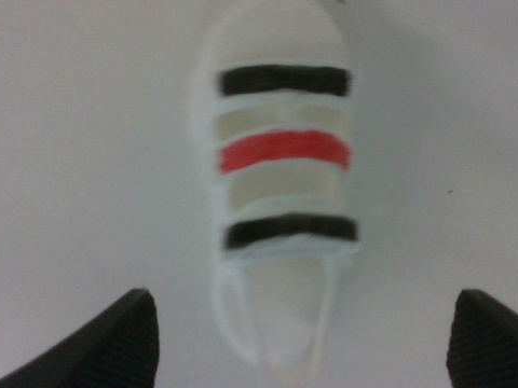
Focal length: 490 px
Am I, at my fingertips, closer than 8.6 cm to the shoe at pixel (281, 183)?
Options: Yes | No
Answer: Yes
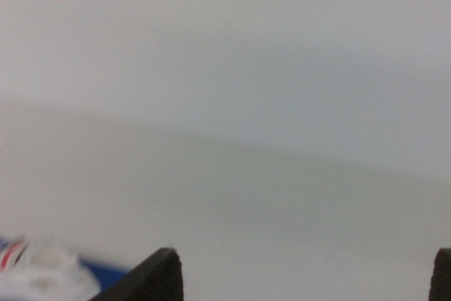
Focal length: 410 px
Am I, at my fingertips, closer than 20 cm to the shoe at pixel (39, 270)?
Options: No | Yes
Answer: No
